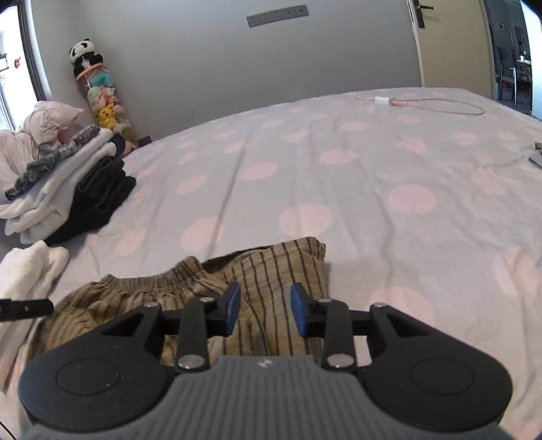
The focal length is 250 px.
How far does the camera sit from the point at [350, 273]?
The point at [350, 273] sits about 25.7 cm away.
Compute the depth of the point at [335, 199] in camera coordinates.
Maybe 37.5 cm.
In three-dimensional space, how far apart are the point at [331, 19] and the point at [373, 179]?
Best guess: 153.5 cm.
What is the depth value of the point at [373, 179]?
39.4 cm or so.
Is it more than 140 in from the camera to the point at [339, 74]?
no
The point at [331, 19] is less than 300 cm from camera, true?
yes
